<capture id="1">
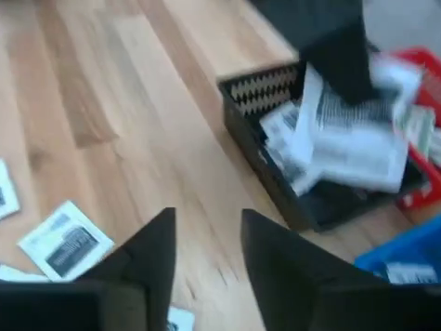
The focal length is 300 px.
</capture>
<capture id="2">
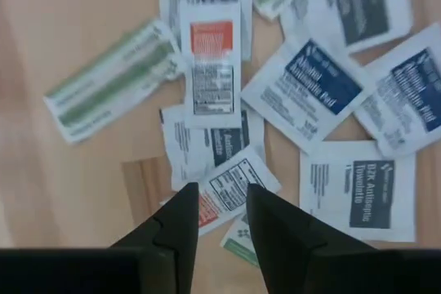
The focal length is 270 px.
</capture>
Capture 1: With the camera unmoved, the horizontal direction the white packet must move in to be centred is right.
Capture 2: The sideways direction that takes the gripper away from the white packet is left.
